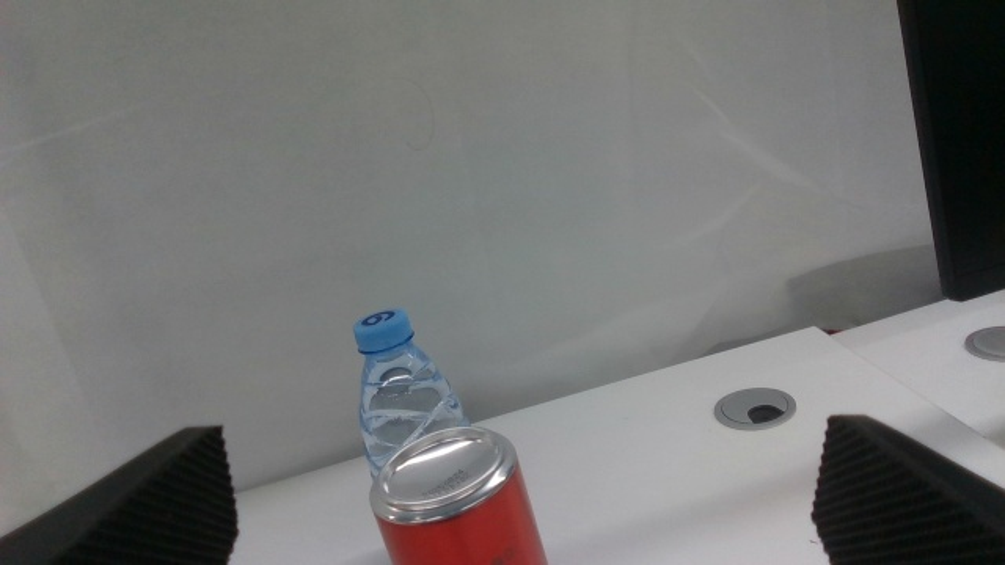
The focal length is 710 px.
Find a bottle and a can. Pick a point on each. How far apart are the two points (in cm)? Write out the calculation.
Bottle: at (410, 405), depth ≈ 40.5 cm
Can: at (448, 493), depth ≈ 29.1 cm
Gap across the image ≈ 3.4 cm
Depth gap = 40.5 − 29.1 = 11.4 cm
Total distance = √(gap across the image² + depth gap²) = √(3.4² + 11.4²) = 11.9 cm
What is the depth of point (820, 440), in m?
0.466
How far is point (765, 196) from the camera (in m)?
0.631
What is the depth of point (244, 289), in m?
0.560
